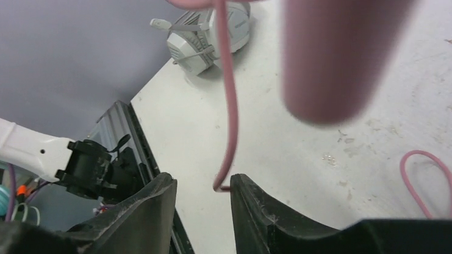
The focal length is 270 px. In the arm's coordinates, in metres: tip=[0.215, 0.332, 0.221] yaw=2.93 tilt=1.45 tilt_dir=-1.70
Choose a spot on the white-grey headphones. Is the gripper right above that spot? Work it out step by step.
White-grey headphones: pixel (192, 41)
Where the gripper would land: (312, 243)
Gap right in the picture ≈ -0.110 m
Gap up in the picture ≈ 0.336 m
Picture right, in the arm's axes = (cos(yaw), sin(yaw)) = (cos(2.93), sin(2.93)) = (-0.978, 0.210)
Picture up, in the arm's axes = (-sin(yaw), cos(yaw)) = (-0.210, -0.978)
Move = gap right × picture right + gap up × picture up = -0.110 × (-0.978, 0.210) + 0.336 × (-0.210, -0.978) = (0.037, -0.352) m
Goal = tip + move = (0.215, 0.332) + (0.037, -0.352) = (0.252, -0.020) m
Distance to move = √(0.037² + (-0.352)²) = 0.354 m
Lined up (within 0.02 m)? 0.354 ≥ 0.02, so no
